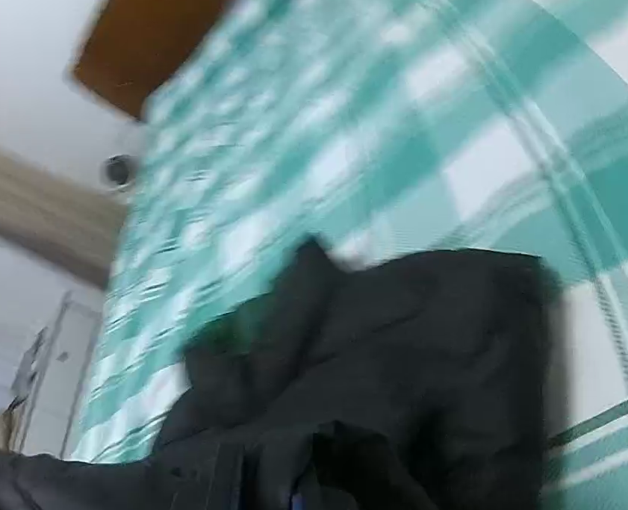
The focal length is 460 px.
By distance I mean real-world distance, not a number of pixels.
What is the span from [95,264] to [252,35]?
1.56m

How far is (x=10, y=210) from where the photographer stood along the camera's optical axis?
2.04m

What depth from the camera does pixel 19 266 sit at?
2.12 metres

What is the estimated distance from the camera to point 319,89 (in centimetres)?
73.7

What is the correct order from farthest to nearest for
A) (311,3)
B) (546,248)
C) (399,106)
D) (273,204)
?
(311,3) → (273,204) → (399,106) → (546,248)

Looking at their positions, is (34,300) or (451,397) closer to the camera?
(451,397)

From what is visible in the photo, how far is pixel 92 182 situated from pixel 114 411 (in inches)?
79.26

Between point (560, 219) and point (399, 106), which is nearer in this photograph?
point (560, 219)

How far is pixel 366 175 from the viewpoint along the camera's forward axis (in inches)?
19.33

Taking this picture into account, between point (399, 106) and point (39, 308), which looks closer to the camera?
point (399, 106)

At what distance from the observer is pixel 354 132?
0.56 m

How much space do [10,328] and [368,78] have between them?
275.3 centimetres

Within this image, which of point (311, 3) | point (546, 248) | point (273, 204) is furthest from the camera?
point (311, 3)

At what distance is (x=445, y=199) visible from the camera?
1.206 feet

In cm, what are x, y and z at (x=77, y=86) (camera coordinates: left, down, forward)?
(110.7, -86.8, 192.8)

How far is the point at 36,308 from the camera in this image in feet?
7.62

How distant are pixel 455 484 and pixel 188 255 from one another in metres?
0.72

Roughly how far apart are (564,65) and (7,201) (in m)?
2.50

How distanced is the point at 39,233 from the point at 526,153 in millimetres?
2385

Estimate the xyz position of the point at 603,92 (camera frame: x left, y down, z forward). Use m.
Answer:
(-0.211, -0.125, 0.271)

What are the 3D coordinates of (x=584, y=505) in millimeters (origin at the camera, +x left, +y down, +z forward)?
(-134, 110, 168)

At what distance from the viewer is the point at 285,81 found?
926mm

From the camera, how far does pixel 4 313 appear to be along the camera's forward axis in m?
2.32
